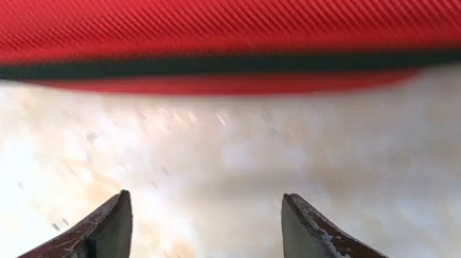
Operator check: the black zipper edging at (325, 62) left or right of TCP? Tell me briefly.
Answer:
Looks like right.
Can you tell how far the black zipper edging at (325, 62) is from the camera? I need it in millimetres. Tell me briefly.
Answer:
Approximately 114 millimetres.
